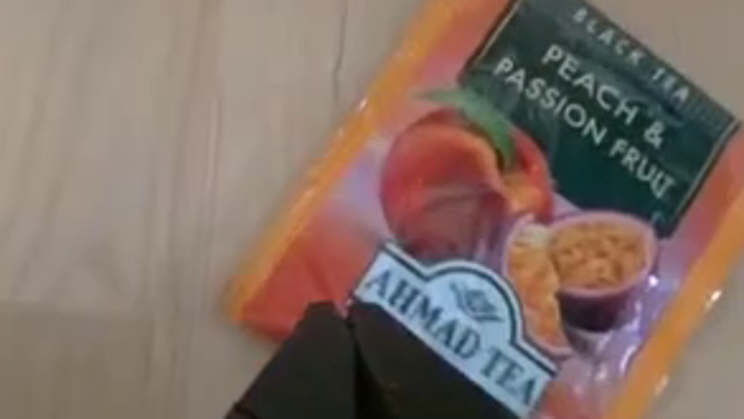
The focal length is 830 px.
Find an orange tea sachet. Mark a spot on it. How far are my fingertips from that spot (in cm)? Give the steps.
Where the fingertips would meet: pixel (335, 365), depth: about 10.9 cm
Orange tea sachet: pixel (542, 194), depth: about 13.3 cm
Ahead = object depth - fingertip depth = 13.3 - 10.9 = 2.4 cm
Right of the fingertips: about 3.6 cm
Down from the fingertips: about -2.3 cm
Distance = sqrt(ahead^2 + right^2 + down^2) = sqrt(2.4^2 + 3.6^2 + (-2.3)^2) = 4.9 cm
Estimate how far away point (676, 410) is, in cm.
13.0
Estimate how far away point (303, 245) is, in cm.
12.8
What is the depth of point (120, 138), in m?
0.129
